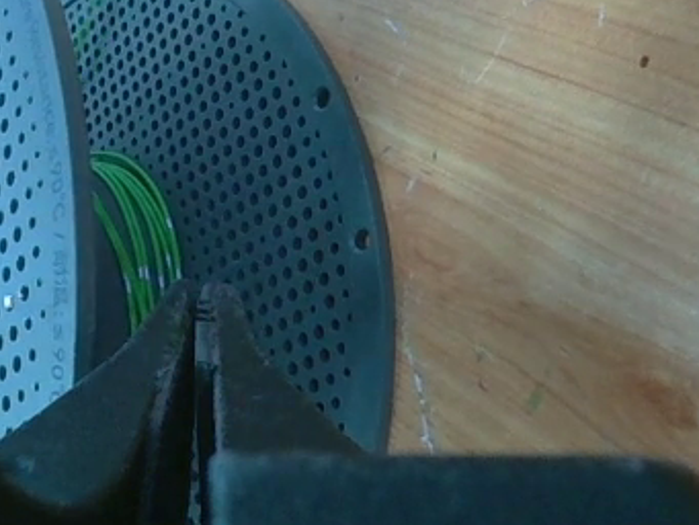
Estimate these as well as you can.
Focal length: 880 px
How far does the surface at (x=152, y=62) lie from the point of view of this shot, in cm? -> 21.2 centimetres or so.
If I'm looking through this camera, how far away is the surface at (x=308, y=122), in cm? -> Approximately 17.6 centimetres.
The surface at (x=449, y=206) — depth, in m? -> It's about 0.157 metres away.
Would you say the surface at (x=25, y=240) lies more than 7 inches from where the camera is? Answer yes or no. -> No
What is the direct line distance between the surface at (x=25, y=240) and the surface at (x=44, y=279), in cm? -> They're about 0.8 centimetres apart.
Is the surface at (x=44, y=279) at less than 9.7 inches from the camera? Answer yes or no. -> Yes
